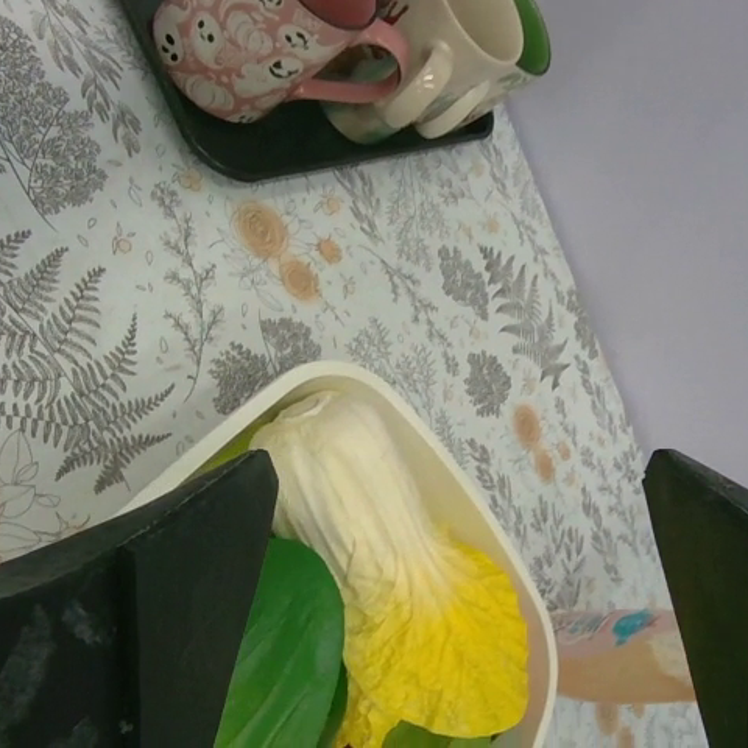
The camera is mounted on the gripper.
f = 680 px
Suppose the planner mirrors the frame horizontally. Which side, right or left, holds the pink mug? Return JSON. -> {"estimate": "right"}
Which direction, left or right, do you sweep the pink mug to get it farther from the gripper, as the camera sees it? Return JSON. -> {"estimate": "left"}
